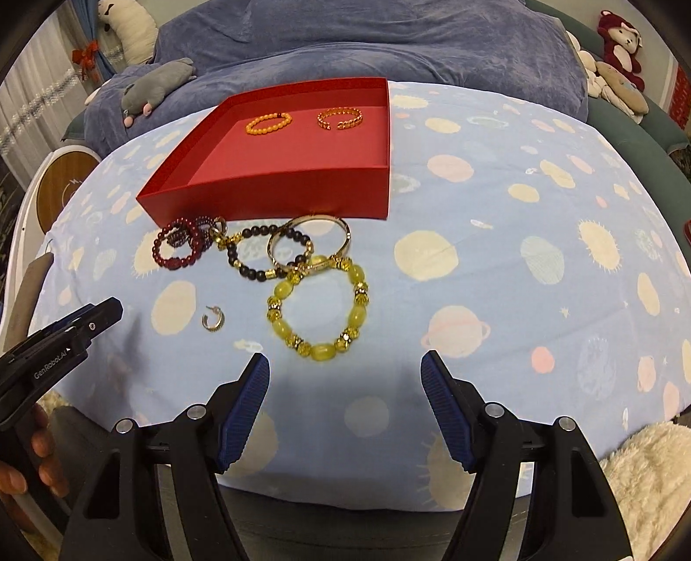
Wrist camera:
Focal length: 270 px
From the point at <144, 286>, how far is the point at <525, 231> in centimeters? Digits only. 34.2
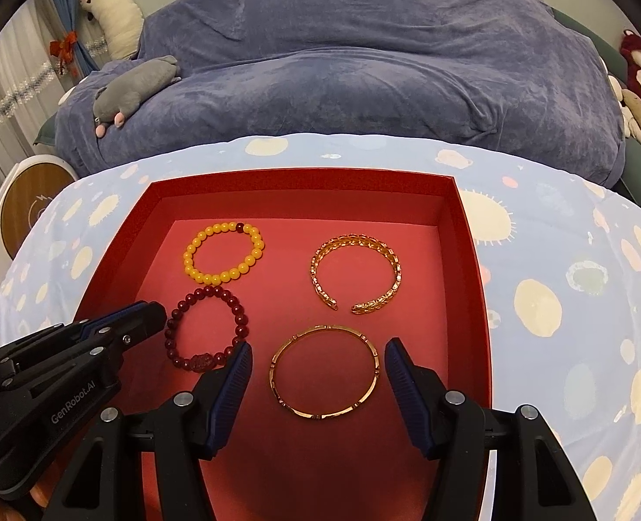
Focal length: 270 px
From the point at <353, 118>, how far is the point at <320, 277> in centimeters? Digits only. 58.7
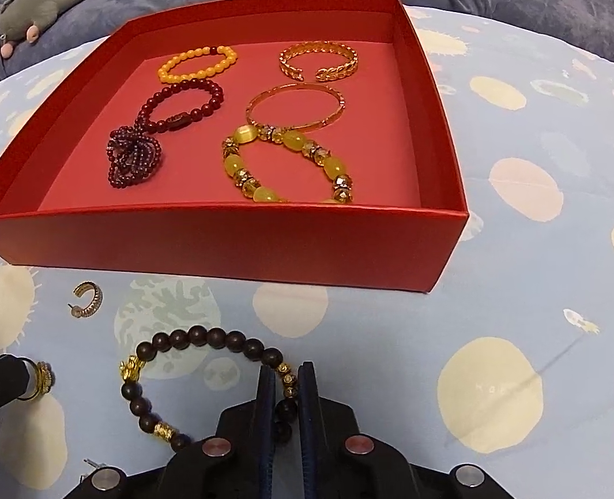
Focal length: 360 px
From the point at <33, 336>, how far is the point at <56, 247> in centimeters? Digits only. 4.9
